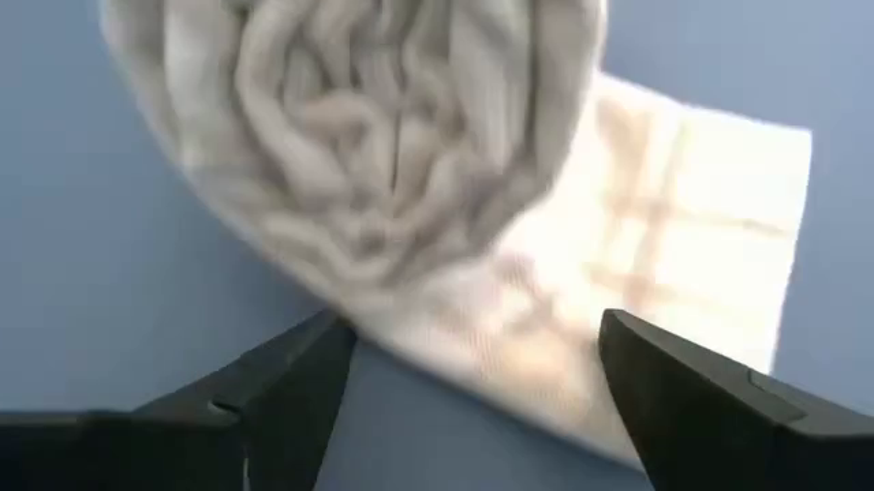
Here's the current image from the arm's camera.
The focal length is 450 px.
(1) Sighting down the gripper, is the towel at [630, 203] within 2 cm of that line?
A: Yes
B: No
Solution: B
(2) Does the TCP fall short of the towel after 2 cm along its heading?
A: No
B: Yes
Solution: B
